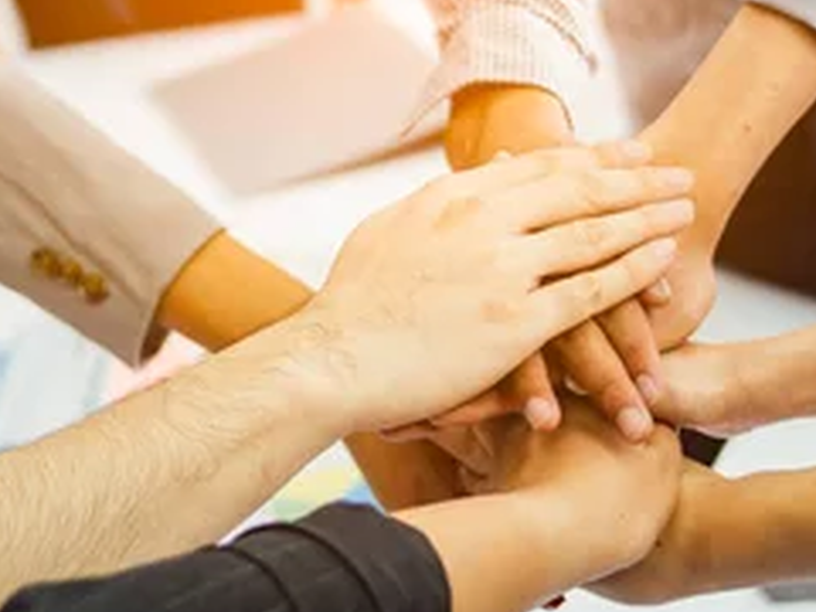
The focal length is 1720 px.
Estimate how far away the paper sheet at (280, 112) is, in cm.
134.3
